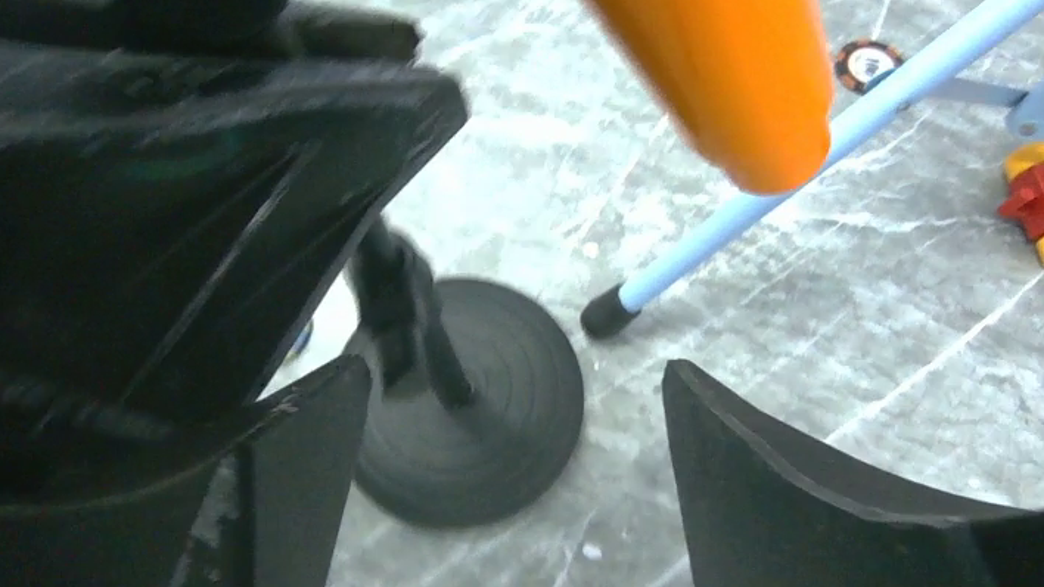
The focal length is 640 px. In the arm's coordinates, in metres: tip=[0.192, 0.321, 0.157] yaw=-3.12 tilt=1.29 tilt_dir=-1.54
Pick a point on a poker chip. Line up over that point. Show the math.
Poker chip: pixel (866, 59)
Where the gripper would land: (540, 463)
Error right in the picture ≈ 0.189 m
Error up in the picture ≈ 0.230 m
Picture right, in the arm's axes = (cos(yaw), sin(yaw)) = (cos(-3.12), sin(-3.12)) = (-1.000, -0.022)
Picture up, in the arm's axes = (-sin(yaw), cos(yaw)) = (0.022, -1.000)
Move = error right × picture right + error up × picture up = 0.189 × (-1.000, -0.022) + 0.230 × (0.022, -1.000) = (-0.184, -0.234) m
Target = tip + move = (0.192, 0.321) + (-0.184, -0.234) = (0.008, 0.087) m
Distance to move = √((-0.184)² + (-0.234)²) = 0.298 m
Lined up already (within 0.02 m)? 0.298 ≥ 0.02, so no
